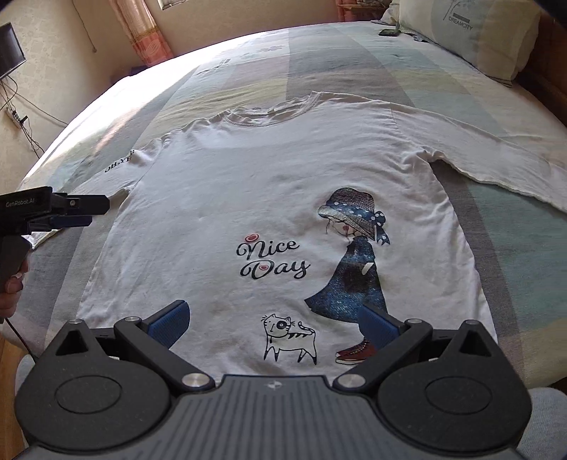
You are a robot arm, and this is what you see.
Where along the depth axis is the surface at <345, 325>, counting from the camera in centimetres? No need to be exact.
About 21 cm
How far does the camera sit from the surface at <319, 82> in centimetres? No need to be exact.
About 48 cm
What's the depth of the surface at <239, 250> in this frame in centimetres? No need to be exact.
About 28 cm
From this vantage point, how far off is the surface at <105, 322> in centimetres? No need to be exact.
About 26 cm
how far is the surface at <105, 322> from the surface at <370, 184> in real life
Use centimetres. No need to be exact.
About 35 cm
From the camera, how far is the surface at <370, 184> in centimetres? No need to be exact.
About 29 cm
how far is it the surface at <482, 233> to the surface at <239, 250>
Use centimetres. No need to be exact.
About 27 cm
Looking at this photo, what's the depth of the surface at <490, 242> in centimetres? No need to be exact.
About 21 cm
